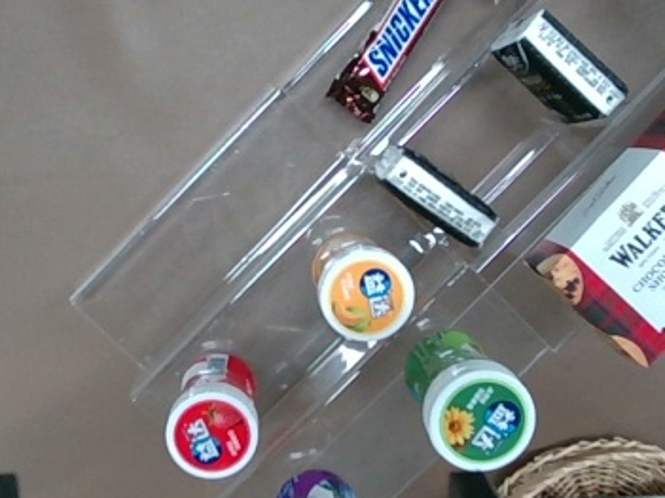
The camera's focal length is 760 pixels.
[INFO] lens-to-spot at 557,165 distance: 57.8 centimetres.
[INFO] point-to-point distance the spot at 645,120–the spot at 489,214: 17.5 centimetres.
[INFO] deeper object, the spot at 645,120 vs the spot at 489,214: The spot at 645,120.
[INFO] the spot at 334,423 z-depth: 58.5 centimetres.
[INFO] the spot at 413,481 camera range: 60.8 centimetres.
[INFO] range to the spot at 247,313: 57.1 centimetres.
